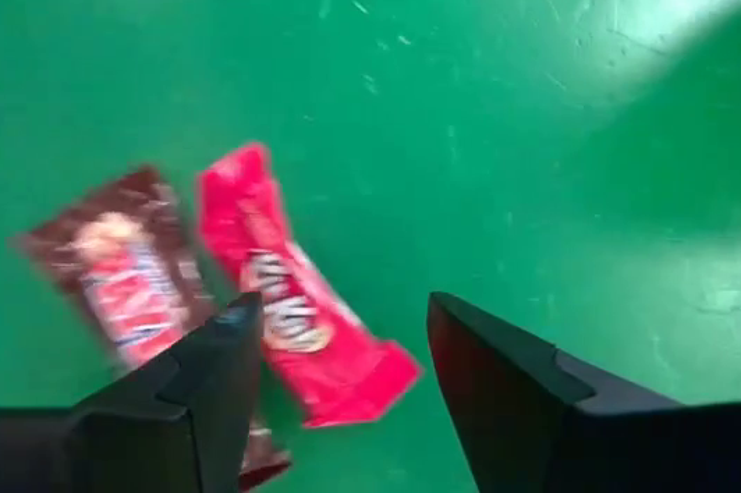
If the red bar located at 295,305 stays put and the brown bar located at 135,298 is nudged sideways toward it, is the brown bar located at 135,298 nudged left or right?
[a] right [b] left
a
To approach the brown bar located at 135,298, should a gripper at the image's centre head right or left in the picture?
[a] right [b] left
b
